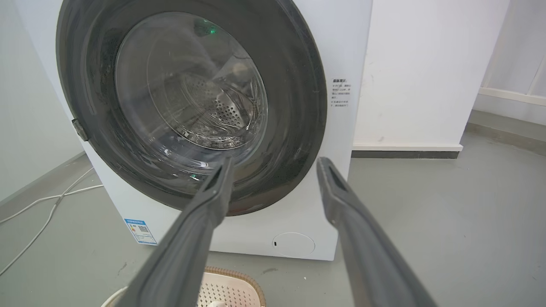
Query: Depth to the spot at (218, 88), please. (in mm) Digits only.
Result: 421
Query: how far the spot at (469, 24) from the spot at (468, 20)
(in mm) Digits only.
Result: 16
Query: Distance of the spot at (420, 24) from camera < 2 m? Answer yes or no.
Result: yes
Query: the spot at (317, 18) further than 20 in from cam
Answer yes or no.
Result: no
